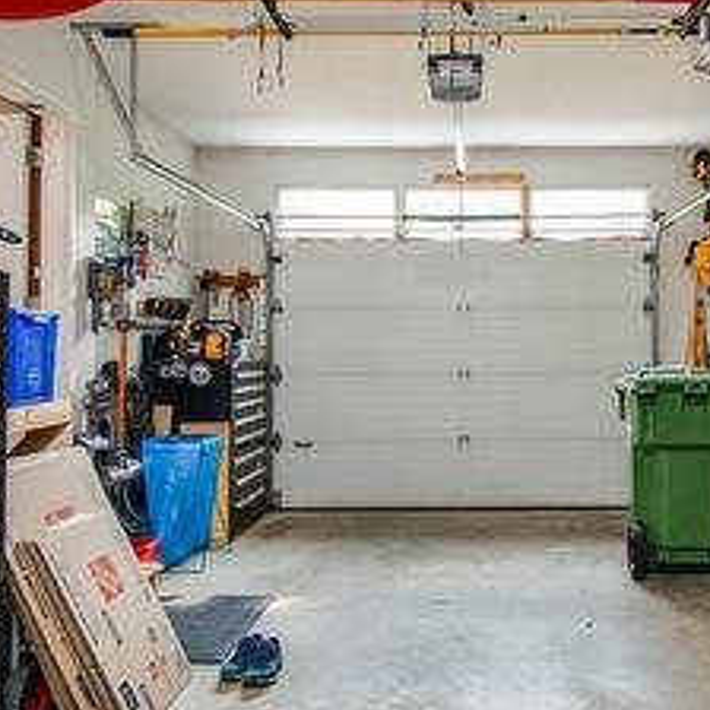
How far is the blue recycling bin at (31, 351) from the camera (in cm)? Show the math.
Endpoints: (30, 308), (30, 405)
Actual size ≈ 33.1 cm
Size in the image = 405 - 308 = 97 px
Focal length ≈ 800 px
Depth = focal length * actual size / size in the image = 800 * 33.1 / 97 = 273.0 cm
